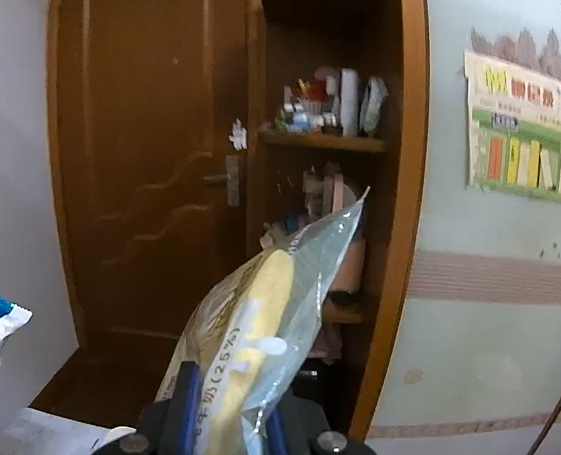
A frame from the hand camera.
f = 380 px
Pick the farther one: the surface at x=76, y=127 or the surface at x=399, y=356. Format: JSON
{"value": "surface at x=76, y=127"}

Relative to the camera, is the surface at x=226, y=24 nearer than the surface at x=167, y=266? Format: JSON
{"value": true}

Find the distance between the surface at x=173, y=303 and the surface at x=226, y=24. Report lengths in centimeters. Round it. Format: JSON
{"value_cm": 118}

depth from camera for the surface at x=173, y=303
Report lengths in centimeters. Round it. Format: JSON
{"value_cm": 155}

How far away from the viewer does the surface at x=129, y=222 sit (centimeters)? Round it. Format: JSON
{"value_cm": 146}

